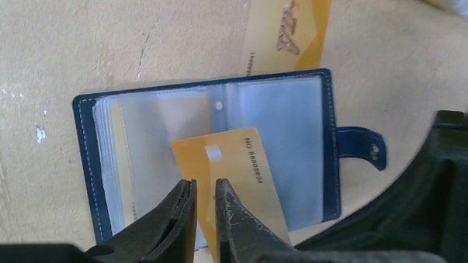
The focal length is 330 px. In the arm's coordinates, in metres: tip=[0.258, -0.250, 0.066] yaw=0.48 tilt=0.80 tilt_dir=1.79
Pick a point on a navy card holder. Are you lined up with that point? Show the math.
Navy card holder: pixel (88, 166)
Where the gripper would land, going straight down: (193, 173)
Gap right in the image ≈ -0.055 m
Gap up in the image ≈ 0.002 m
Image right, in the arm's axes = (cos(yaw), sin(yaw)) = (cos(0.48), sin(0.48)) = (0.887, 0.462)
Image up, in the arm's axes = (-sin(yaw), cos(yaw)) = (-0.462, 0.887)
Move = gap right * image right + gap up * image up = -0.055 * (0.887, 0.462) + 0.002 * (-0.462, 0.887) = (-0.050, -0.024) m
Goal = tip + move = (0.258, -0.250) + (-0.050, -0.024) = (0.208, -0.274) m
Length of the move = sqrt((-0.050)^2 + (-0.024)^2) = 0.055 m
Lined up (within 0.02 m)? 0.055 >= 0.02, so no
